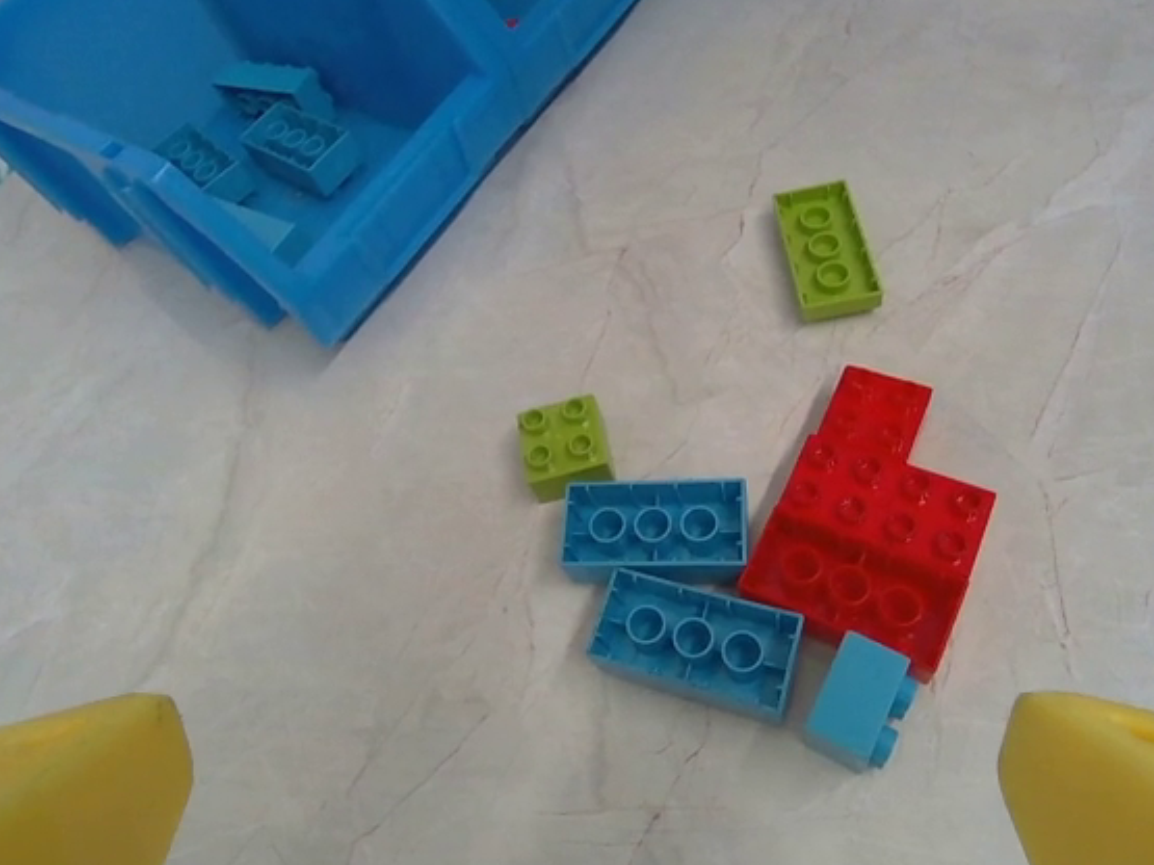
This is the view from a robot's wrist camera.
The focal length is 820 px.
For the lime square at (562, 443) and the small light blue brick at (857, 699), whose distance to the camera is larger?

lime square

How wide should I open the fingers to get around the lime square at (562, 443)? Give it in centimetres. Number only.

3.2

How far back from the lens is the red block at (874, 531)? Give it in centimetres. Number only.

26.5

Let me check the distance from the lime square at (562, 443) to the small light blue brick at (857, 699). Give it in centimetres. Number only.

13.6

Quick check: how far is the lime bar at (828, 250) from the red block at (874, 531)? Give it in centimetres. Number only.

13.2

